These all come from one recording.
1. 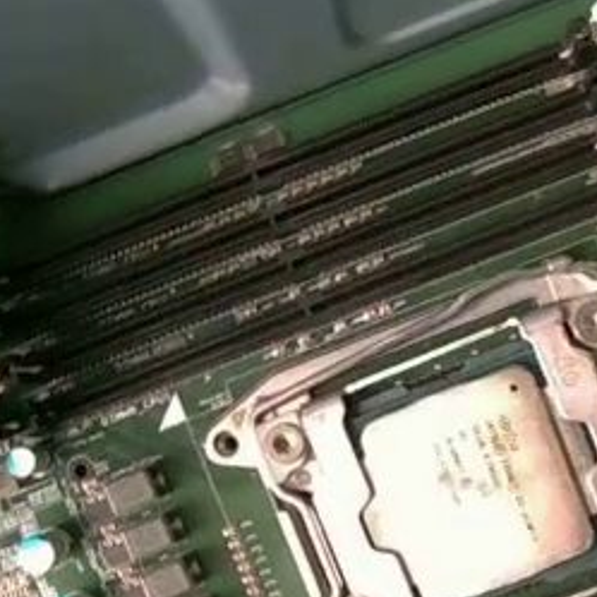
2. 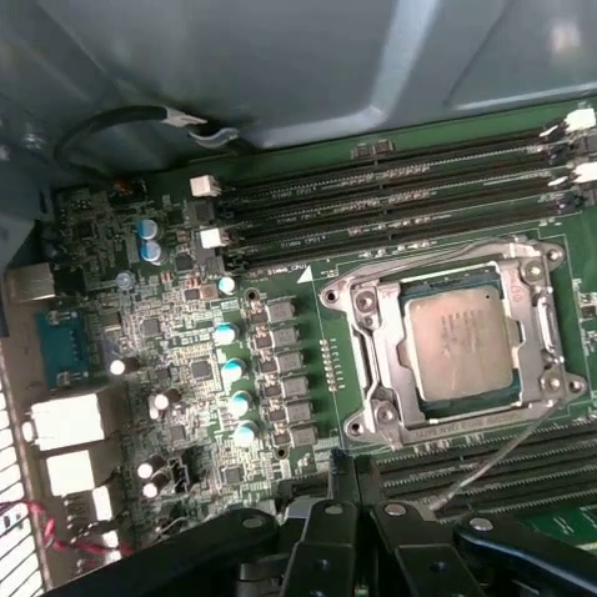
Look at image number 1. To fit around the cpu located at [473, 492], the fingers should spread 4 centimeters.
